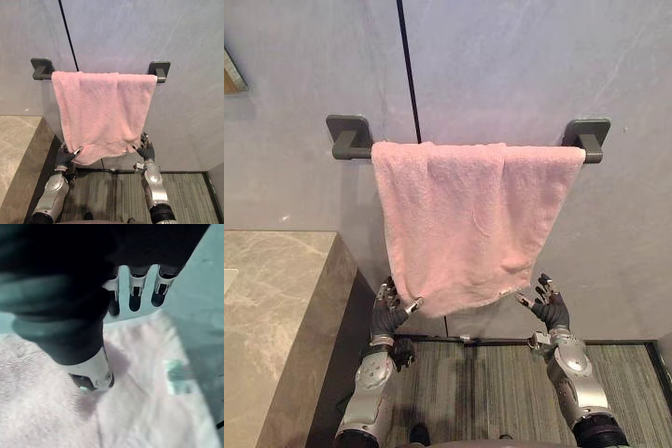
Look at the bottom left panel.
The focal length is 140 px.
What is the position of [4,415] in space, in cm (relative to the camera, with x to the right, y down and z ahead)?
(-13.7, 10.1, 18.1)

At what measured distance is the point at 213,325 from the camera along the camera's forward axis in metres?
0.315

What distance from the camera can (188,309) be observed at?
298mm

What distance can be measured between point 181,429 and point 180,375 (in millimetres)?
99

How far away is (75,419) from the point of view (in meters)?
0.200

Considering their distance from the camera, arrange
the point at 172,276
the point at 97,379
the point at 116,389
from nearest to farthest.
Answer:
1. the point at 97,379
2. the point at 172,276
3. the point at 116,389

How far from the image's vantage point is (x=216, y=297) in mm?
332

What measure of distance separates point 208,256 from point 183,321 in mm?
201

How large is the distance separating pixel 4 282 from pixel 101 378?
7.7 cm

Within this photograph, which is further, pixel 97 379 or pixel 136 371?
pixel 136 371

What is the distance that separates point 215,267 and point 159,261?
0.394 metres

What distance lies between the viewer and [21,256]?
39mm

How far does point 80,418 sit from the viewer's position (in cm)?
20.3

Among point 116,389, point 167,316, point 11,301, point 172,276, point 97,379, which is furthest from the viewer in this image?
point 167,316

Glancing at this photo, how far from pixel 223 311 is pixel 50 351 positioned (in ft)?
1.353

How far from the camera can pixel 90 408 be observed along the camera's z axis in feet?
0.684

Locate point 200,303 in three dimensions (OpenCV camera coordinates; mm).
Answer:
(202, -74, 312)

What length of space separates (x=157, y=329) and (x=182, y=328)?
0.062 metres

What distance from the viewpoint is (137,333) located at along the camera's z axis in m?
0.253

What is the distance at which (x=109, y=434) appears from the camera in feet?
0.688

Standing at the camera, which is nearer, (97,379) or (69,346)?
(69,346)

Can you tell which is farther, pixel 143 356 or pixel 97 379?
pixel 143 356

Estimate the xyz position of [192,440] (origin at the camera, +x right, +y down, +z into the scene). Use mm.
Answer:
(155, 201, 250)
